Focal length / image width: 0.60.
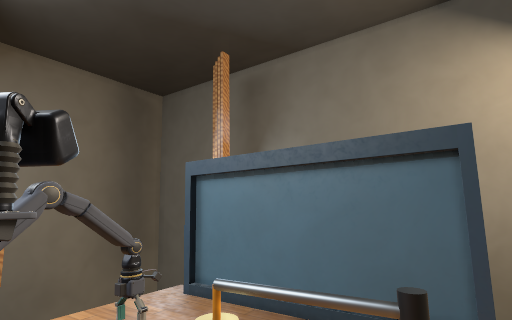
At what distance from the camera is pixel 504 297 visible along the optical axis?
2.180 m

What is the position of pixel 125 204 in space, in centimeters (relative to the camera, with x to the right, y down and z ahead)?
(-166.7, 56.8, 401.8)

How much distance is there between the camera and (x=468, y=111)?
242.5 centimetres

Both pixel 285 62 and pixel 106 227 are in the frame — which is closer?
pixel 106 227

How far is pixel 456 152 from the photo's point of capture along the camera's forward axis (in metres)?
1.205

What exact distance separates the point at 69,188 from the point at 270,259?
9.338 ft

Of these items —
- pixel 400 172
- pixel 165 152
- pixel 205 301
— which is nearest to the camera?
pixel 400 172

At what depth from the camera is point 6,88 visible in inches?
122.28

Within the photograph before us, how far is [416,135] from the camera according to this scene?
4.092 ft

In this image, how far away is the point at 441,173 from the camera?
4.023 feet

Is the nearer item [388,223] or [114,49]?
[388,223]

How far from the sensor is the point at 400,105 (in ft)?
8.918

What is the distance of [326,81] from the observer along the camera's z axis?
124.09 inches

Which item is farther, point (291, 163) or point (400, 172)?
point (291, 163)

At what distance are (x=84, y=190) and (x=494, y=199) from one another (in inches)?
154.91

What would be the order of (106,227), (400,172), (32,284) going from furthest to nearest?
(32,284) → (400,172) → (106,227)

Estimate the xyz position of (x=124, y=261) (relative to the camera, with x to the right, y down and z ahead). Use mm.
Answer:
(-404, 312, 966)

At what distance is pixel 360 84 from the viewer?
2945mm

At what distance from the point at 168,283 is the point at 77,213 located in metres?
3.697

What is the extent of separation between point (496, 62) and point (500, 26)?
0.277 meters

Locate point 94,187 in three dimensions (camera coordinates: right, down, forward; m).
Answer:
(-1.908, 0.325, 3.717)

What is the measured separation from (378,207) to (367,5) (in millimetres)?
2012

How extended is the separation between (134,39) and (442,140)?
9.549 feet
